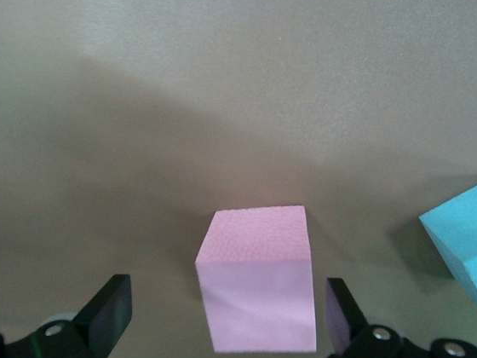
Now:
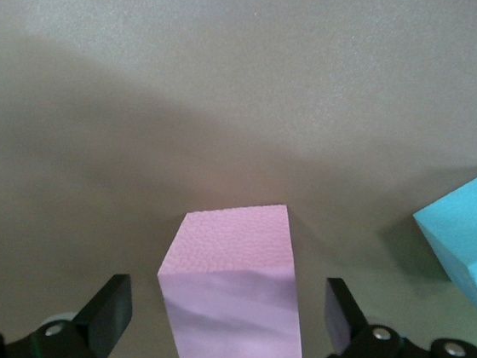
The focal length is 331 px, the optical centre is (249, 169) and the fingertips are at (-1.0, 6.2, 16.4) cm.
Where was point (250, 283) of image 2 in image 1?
[273, 273]
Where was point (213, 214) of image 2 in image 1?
[239, 212]
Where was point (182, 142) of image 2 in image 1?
[214, 150]
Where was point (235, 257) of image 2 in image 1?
[260, 250]
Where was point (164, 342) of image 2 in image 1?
[199, 321]
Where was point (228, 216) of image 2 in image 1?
[253, 214]
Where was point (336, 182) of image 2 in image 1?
[349, 187]
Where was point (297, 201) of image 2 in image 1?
[314, 203]
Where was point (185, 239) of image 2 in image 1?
[216, 234]
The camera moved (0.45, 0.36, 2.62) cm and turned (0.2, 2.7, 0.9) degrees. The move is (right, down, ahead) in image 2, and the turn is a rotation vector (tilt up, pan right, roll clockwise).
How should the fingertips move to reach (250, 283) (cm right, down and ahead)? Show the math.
In image 1: (273, 273)
Lens distortion: small
With the camera's turn undone = (273, 273) rotated by (-0.2, -2.7, -0.9) degrees = (259, 274)
Shift in x = 259 - 250 = 9 px, too small to triangulate
Depth by eye ~ 14.0 cm
Right of the camera = (x - centre x) * depth / focal length = (250 - 249) * 14.0 / 331 = 0.0 cm
Down from the camera = (y - centre y) * depth / focal length = (283 - 169) * 14.0 / 331 = 4.8 cm
From the fingertips = (right, down, depth) - fingertips = (0.0, 4.8, 14.0) - (-1.0, 6.2, 16.4) = (1.0, -1.4, -2.4) cm
Between the fingers? maybe
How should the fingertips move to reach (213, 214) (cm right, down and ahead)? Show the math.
In image 1: (239, 212)
Lens distortion: small
With the camera's turn undone = (239, 212) rotated by (-0.2, -2.7, -0.9) degrees = (224, 214)
Shift in x = 224 - 213 = 11 px
Pixels from centre = 224 - 249 = -25 px
Depth = (focal length * move right - pixels from centre * move ahead) / shift = (331 * 0.45 - (-25) * 2.62) / 11 = (148.95 - (-65.5)) / 11 = 214.45 / 11 = 19.5 cm
Right of the camera = (x - centre x) * depth / focal length = (213 - 249) * 19.5 / 331 = -2.1 cm
Down from the camera = (y - centre y) * depth / focal length = (214 - 169) * 19.5 / 331 = 2.7 cm
From the fingertips = (right, down, depth) - fingertips = (-2.1, 2.7, 19.5) - (-1.0, 6.2, 16.4) = (-1.1, -3.5, 3.1) cm
Between the fingers? no
